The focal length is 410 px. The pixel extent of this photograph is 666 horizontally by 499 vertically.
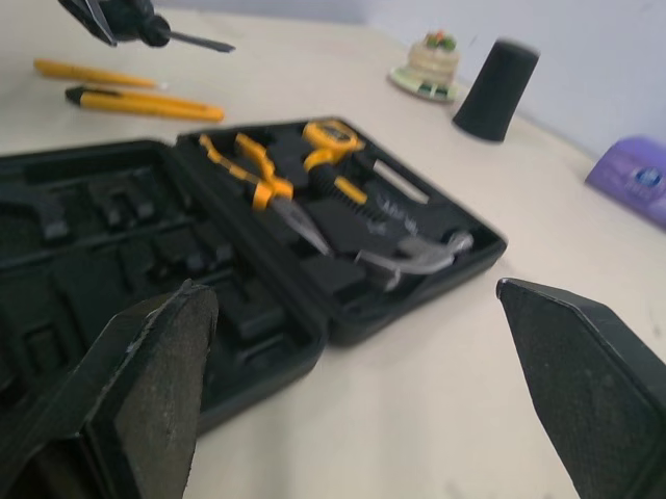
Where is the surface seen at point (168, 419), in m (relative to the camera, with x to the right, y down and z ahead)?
(-0.027, 0.028, 0.068)

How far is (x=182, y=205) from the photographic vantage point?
0.282 m

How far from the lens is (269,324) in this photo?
226 millimetres

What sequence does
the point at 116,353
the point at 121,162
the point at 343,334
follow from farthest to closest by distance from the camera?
the point at 121,162 → the point at 343,334 → the point at 116,353

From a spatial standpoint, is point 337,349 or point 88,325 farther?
point 337,349

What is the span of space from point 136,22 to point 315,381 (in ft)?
0.947

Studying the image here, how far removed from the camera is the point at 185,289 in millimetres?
82

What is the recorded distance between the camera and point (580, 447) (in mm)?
70

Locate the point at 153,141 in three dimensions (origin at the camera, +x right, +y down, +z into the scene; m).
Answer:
(-0.138, -0.085, 0.315)

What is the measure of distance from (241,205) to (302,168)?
0.268 ft

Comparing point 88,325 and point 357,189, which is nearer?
point 88,325

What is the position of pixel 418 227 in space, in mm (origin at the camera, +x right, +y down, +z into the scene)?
(69, -20, 324)

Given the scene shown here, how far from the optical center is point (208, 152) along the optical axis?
0.324m

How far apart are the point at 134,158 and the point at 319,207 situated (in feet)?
0.474

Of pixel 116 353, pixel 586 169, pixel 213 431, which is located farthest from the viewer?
pixel 586 169

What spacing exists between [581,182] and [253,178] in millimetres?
452

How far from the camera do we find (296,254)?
0.889 ft

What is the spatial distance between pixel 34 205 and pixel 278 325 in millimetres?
171

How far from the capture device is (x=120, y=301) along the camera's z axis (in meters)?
0.212

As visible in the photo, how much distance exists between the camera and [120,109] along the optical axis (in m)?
0.386

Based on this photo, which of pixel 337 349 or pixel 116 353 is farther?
pixel 337 349

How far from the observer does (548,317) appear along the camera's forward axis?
0.262ft

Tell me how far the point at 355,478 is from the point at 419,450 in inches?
1.48
